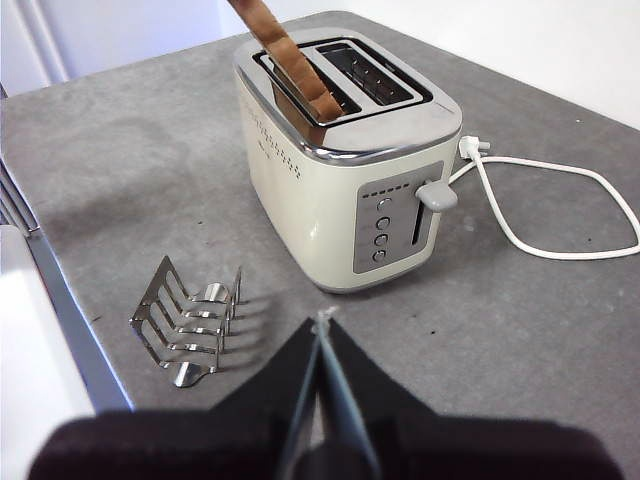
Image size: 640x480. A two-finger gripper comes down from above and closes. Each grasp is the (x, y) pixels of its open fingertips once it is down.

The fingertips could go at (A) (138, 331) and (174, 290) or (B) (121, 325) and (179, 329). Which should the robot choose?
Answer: B

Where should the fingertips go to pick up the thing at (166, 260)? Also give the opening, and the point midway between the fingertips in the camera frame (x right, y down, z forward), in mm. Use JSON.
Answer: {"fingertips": [[130, 309], [184, 310]], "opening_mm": 50, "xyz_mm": [-156, 66, 414]}

